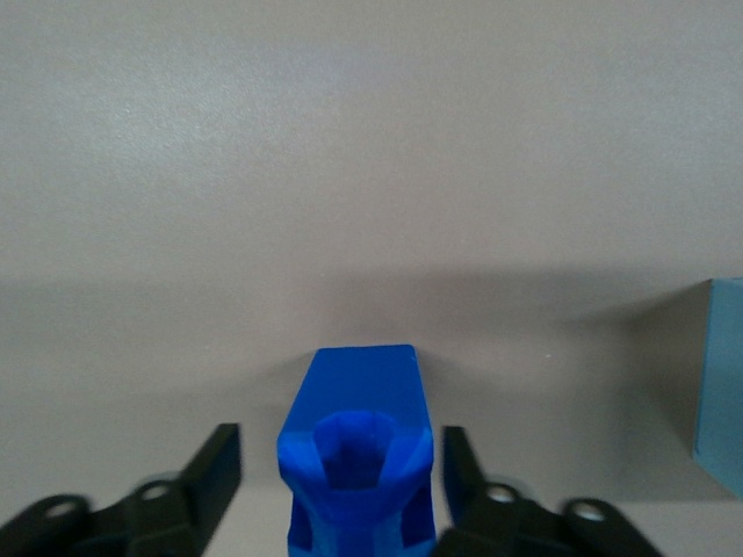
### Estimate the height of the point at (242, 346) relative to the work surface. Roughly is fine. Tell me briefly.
It's 0 cm up.

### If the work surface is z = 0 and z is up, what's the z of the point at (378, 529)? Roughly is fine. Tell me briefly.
Its height is 9 cm.

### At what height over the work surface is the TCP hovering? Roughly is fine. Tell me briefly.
The tips are 5 cm up.

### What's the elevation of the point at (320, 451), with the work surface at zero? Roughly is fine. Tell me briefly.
It's 8 cm up.

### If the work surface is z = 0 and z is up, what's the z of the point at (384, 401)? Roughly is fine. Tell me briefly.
It's 6 cm up.

